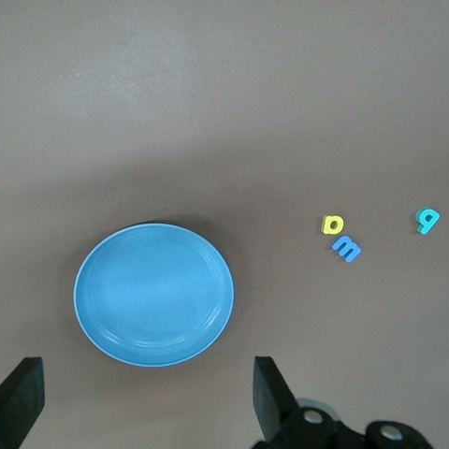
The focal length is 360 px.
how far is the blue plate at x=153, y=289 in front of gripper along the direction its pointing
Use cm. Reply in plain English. Ignoring sideways offset, the blue plate is ahead of the fingertips along the tool axis by 30.0 centimeters.
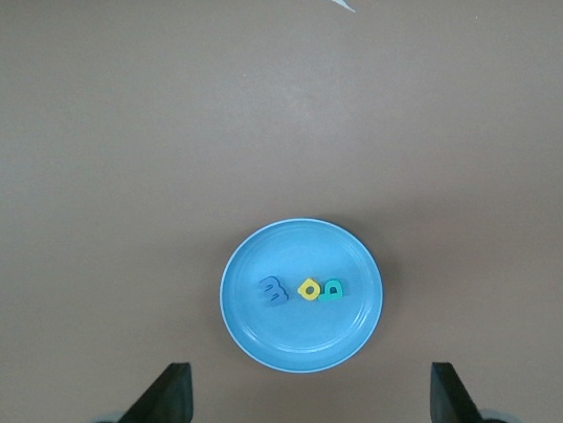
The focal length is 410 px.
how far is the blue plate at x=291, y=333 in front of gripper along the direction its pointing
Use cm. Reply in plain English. Ignoring sideways offset, the blue plate is ahead of the fingertips along the tool axis by 34.7 centimeters.
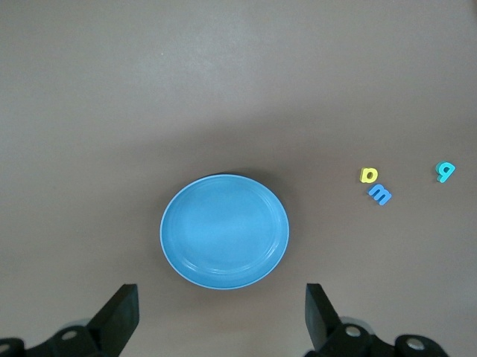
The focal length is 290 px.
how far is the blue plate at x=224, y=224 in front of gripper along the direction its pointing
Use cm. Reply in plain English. Ignoring sideways offset, the blue plate is ahead of the fingertips along the tool axis by 29.4 centimeters.
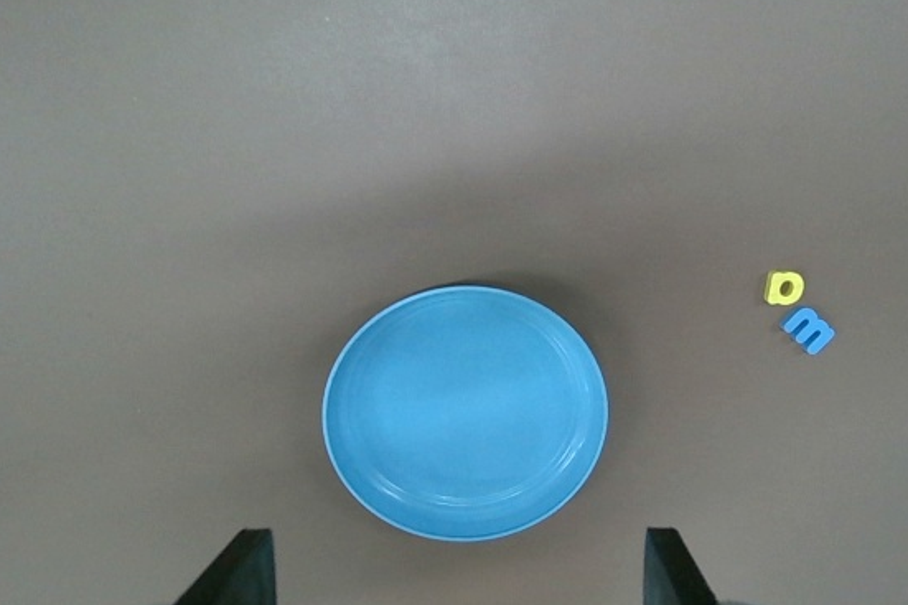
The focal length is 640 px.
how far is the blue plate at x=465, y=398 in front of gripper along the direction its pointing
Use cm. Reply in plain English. Ignoring sideways offset, the blue plate is ahead of the fingertips along the tool axis by 29.4 centimeters.
